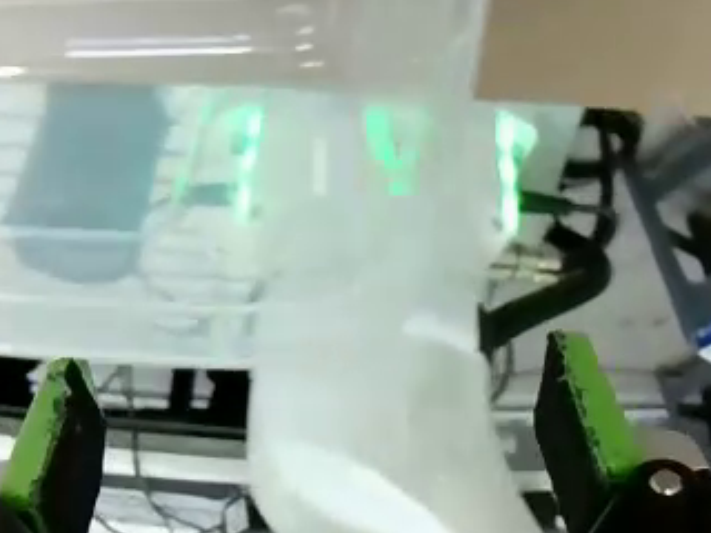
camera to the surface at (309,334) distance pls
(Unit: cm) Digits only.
34
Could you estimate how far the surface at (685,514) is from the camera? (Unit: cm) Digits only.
10
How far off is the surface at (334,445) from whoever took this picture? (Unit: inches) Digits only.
12
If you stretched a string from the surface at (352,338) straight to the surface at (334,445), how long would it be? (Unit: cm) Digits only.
5
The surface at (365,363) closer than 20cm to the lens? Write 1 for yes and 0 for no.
0
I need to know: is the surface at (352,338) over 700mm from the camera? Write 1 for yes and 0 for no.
0
